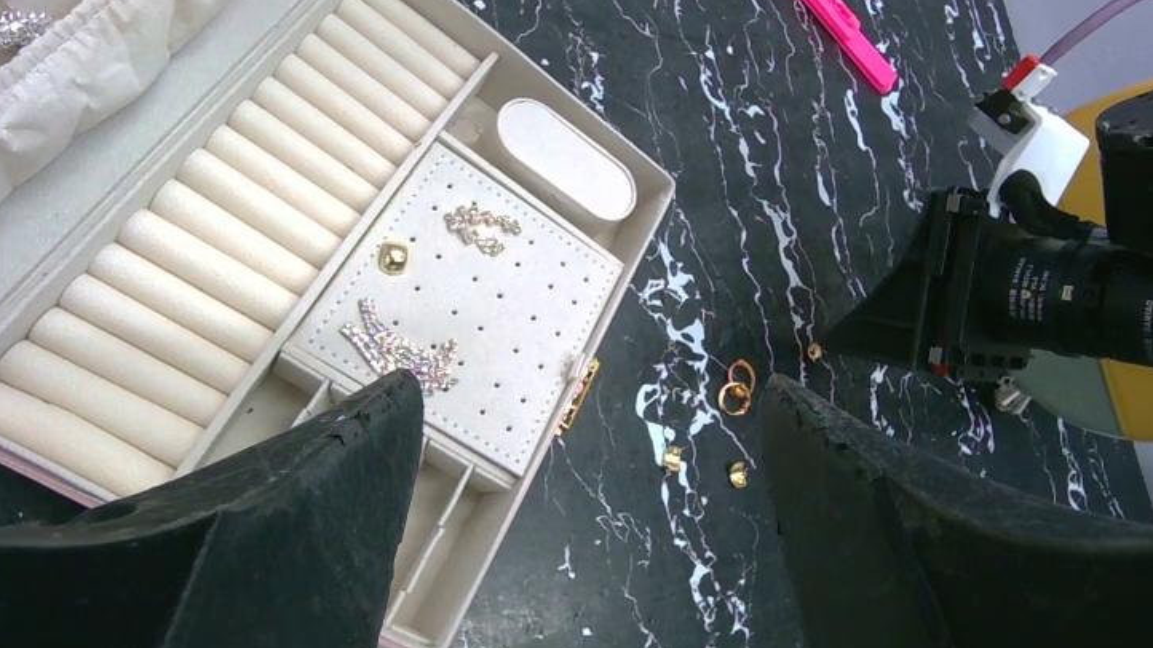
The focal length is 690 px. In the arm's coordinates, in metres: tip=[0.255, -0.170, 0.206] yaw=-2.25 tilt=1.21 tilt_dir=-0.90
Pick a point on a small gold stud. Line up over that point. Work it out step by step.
Small gold stud: at (393, 259)
Going straight down, the gripper lands at: (379, 449)
Offset right in the image ~ -0.017 m (as if seen from straight overhead; perspective puts the point's pixel right of the landing spot)
Offset up in the image ~ 0.064 m
Image right, in the arm's axes = (cos(yaw), sin(yaw)) = (cos(-2.25), sin(-2.25)) = (-0.628, -0.778)
Image up, in the arm's axes = (-sin(yaw), cos(yaw)) = (0.778, -0.628)
Move = offset right * image right + offset up * image up = -0.017 * (-0.628, -0.778) + 0.064 * (0.778, -0.628) = (0.060, -0.027) m
Goal = tip + move = (0.255, -0.170) + (0.060, -0.027) = (0.315, -0.197) m
Distance to move = sqrt(0.060**2 + (-0.027)**2) = 0.066 m
Lined up already (within 0.02 m)? 0.066 >= 0.02, so no
